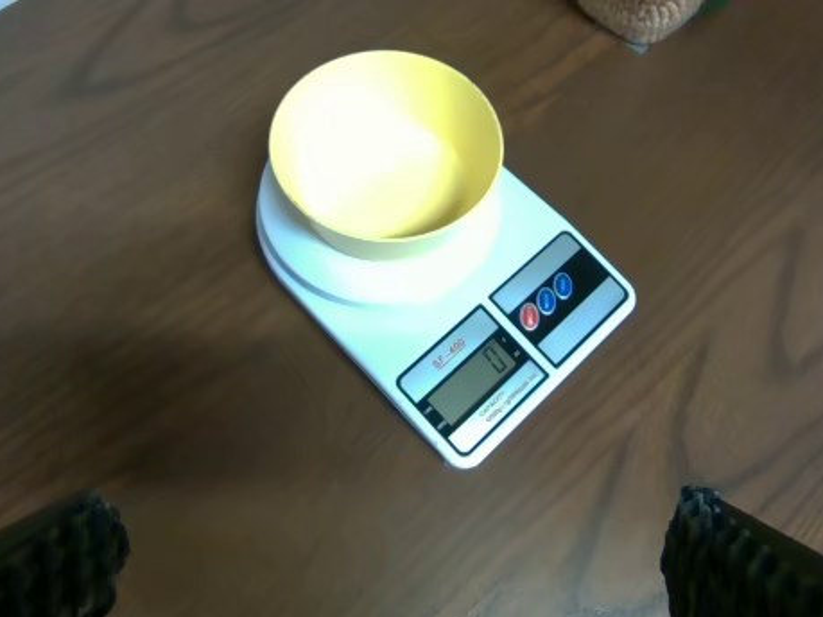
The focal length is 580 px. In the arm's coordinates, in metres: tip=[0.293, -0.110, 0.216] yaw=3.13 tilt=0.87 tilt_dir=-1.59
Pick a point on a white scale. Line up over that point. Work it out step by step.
White scale: at (468, 323)
Going straight down, the gripper lands at: (392, 563)
Error right in the image ≈ 0.042 m
Error up in the image ≈ 0.124 m
Image right, in the arm's axes = (cos(yaw), sin(yaw)) = (cos(3.13), sin(3.13)) = (-1.000, 0.012)
Image up, in the arm's axes = (-sin(yaw), cos(yaw)) = (-0.012, -1.000)
Move = error right × image right + error up × image up = 0.042 × (-1.000, 0.012) + 0.124 × (-0.012, -1.000) = (-0.043, -0.123) m
New position = tip + move = (0.293, -0.110) + (-0.043, -0.123) = (0.250, -0.233) m
Distance to move = √((-0.043)² + (-0.123)²) = 0.130 m
Already lined up (within 0.02 m)? 0.130 ≥ 0.02, so no
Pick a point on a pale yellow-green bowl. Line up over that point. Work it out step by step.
Pale yellow-green bowl: at (384, 144)
Going straight down, the gripper lands at: (392, 563)
Error right in the image ≈ -0.007 m
Error up in the image ≈ 0.222 m
Image right, in the arm's axes = (cos(yaw), sin(yaw)) = (cos(3.13), sin(3.13)) = (-1.000, 0.012)
Image up, in the arm's axes = (-sin(yaw), cos(yaw)) = (-0.012, -1.000)
Move = error right × image right + error up × image up = -0.007 × (-1.000, 0.012) + 0.222 × (-0.012, -1.000) = (0.004, -0.222) m
New position = tip + move = (0.293, -0.110) + (0.004, -0.222) = (0.297, -0.332) m
Distance to move = √(0.004² + (-0.222)²) = 0.222 m
Already lined up (within 0.02 m)? 0.222 ≥ 0.02, so no
